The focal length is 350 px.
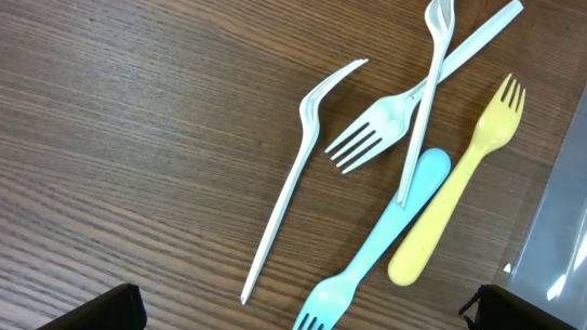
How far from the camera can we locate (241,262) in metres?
0.222

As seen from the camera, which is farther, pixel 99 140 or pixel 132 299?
pixel 99 140

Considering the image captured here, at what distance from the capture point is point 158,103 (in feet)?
0.723

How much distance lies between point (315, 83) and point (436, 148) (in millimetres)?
89

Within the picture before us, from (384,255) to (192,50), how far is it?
0.585 feet

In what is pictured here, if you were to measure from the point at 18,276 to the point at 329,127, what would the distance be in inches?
8.21

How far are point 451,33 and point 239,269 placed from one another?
0.660 feet

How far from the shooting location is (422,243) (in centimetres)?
22.2

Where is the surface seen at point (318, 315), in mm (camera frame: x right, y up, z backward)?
(16, -96, -219)

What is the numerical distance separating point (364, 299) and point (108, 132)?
192 millimetres

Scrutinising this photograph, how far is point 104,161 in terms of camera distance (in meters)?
0.218

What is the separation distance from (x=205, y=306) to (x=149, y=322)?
0.036 metres

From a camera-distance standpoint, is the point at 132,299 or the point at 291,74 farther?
the point at 291,74

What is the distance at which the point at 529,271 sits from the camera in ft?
0.762

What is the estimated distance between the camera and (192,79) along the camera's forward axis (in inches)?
8.72

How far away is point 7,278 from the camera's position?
0.214 metres

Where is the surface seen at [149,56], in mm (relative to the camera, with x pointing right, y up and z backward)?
(-87, 66, -220)

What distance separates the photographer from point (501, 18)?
0.230 m

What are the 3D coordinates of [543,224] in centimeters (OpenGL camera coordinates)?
(17.5, -4.1, -23.3)

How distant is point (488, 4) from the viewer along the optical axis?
233mm

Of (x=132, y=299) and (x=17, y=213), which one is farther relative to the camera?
(x=17, y=213)
